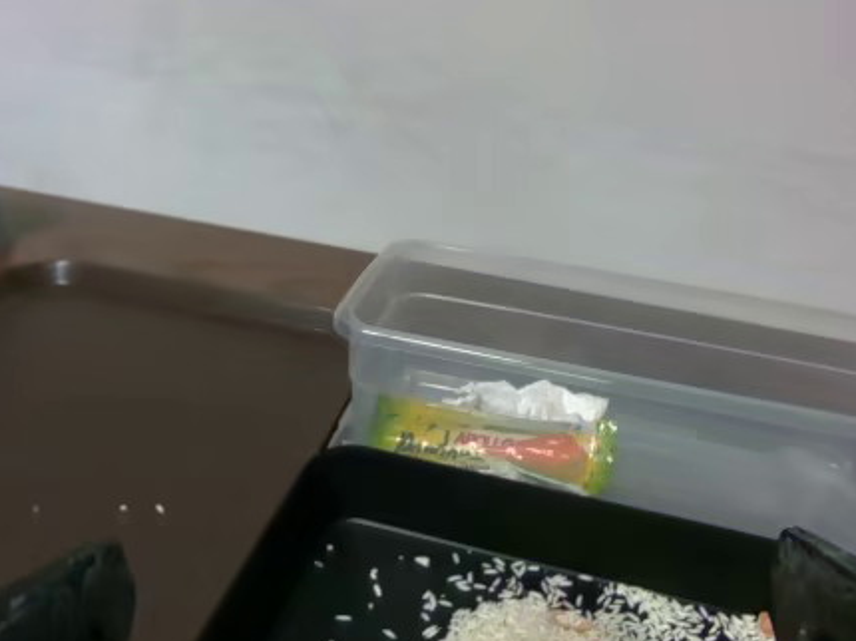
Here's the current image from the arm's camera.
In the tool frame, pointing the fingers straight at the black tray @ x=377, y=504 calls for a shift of 3.1 centimeters to the left and 13.0 centimeters down.
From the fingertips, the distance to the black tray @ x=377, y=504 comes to 23.2 centimeters.
